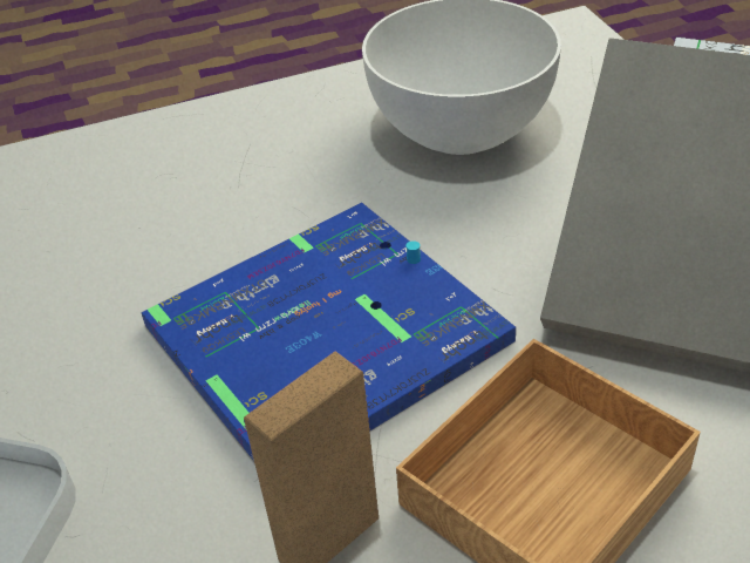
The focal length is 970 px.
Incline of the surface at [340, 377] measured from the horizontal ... 1 deg
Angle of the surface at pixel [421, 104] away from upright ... 3 deg
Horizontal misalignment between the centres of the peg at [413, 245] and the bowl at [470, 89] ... 8 inches
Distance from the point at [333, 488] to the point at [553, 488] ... 6 inches
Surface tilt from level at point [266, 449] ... 90 deg
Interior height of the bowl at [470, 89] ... 3 inches
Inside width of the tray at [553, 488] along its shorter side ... 5 inches
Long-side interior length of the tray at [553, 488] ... 5 inches
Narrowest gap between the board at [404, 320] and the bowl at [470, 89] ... 3 inches
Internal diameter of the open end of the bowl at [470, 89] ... 6 inches
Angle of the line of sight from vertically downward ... 48 deg
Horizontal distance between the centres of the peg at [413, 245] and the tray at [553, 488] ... 9 inches
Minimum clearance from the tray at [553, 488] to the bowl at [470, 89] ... 9 inches
